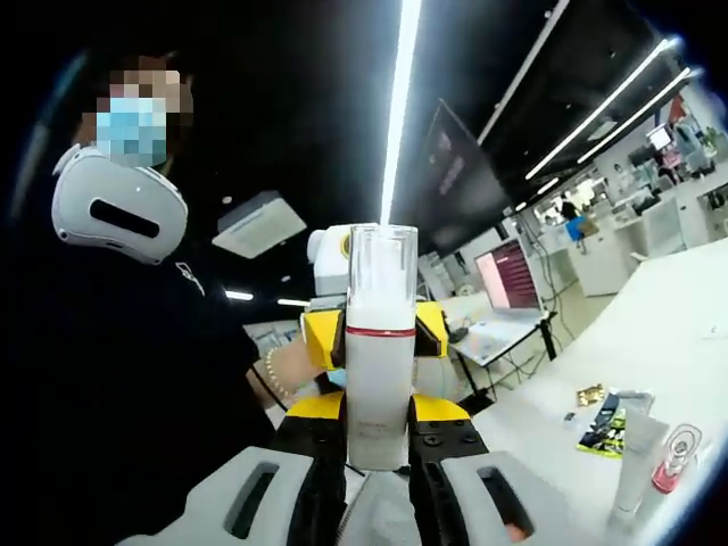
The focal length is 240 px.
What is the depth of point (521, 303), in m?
0.670
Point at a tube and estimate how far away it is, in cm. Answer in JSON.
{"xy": [382, 264], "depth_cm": 9.5}
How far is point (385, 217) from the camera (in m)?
4.208
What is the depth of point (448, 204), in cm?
76.1
